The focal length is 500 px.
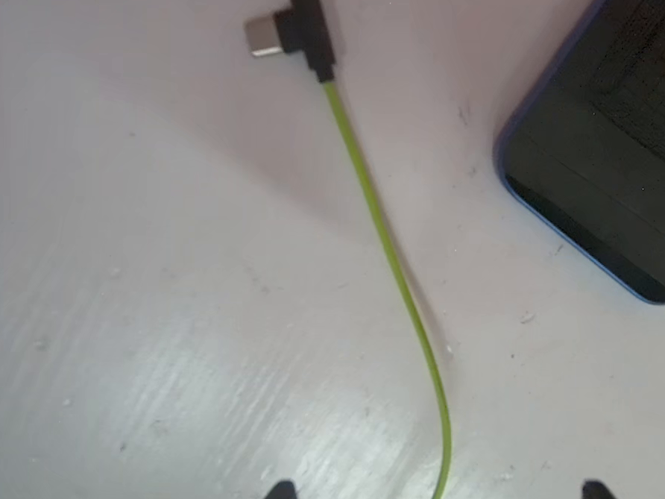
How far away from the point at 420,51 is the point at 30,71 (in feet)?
0.307

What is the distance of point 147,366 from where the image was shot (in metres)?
0.153

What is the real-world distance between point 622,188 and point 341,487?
117 millimetres

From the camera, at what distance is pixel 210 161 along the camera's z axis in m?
0.137

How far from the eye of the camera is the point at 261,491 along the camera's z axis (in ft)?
0.527

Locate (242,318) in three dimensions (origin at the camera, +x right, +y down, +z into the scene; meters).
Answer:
(-0.023, 0.017, 0.147)

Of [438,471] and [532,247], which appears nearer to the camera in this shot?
[532,247]

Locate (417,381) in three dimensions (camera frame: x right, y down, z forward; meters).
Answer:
(0.026, 0.036, 0.147)

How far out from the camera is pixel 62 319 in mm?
152

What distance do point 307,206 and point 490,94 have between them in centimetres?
5.6

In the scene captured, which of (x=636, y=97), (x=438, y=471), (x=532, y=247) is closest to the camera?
(x=636, y=97)

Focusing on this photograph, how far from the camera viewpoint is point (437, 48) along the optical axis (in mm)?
123

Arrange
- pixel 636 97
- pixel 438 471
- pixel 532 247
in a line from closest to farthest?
pixel 636 97
pixel 532 247
pixel 438 471

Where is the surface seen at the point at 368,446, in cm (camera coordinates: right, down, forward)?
(1.2, 5.5, 15.4)

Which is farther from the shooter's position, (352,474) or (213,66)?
(352,474)

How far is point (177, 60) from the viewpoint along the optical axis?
0.132m

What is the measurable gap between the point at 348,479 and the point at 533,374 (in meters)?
0.064

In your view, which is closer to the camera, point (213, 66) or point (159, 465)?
point (213, 66)

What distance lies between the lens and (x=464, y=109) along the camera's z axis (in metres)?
0.126

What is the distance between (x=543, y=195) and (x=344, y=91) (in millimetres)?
58

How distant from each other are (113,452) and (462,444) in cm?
10.1

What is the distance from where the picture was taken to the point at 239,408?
6.07 inches

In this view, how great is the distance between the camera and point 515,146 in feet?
0.396
